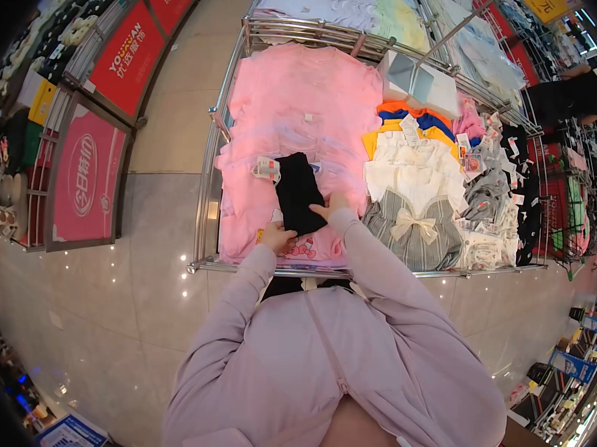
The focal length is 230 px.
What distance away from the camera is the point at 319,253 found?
577 millimetres

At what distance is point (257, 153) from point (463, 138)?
714mm

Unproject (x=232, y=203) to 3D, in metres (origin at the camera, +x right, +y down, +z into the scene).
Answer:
(-0.168, -0.052, 0.572)

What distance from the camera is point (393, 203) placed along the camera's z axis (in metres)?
0.616

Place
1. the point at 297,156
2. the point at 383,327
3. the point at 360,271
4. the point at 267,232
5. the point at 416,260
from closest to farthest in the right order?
the point at 383,327
the point at 360,271
the point at 267,232
the point at 297,156
the point at 416,260

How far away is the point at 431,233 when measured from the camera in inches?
24.46

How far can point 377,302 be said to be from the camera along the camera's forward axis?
0.384 meters

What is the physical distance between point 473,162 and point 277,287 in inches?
44.31

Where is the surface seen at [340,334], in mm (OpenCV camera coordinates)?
(59, 164, 307)

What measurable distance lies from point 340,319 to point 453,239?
20.54 inches

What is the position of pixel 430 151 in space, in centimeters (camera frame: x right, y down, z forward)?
(41.7, -23.3, 62.2)

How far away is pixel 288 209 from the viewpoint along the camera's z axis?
564 mm

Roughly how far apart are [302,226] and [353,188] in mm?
164

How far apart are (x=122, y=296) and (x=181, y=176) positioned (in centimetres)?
97.2

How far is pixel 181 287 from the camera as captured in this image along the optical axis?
1.342 meters

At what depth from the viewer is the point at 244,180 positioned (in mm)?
570

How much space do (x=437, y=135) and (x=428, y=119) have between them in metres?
0.063

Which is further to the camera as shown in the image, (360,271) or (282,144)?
(282,144)

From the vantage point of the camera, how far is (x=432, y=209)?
62.0 cm

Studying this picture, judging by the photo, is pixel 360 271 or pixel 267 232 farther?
pixel 267 232

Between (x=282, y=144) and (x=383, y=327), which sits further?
(x=282, y=144)

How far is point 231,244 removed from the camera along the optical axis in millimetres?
578

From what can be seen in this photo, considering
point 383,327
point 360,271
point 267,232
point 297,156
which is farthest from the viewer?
point 297,156
